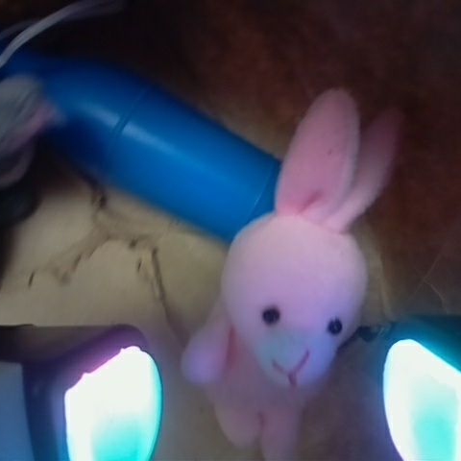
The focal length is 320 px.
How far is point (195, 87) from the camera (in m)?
0.116
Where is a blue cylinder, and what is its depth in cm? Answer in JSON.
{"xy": [125, 132], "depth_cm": 8.5}
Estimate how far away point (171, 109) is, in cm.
9.0
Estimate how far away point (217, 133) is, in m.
0.094
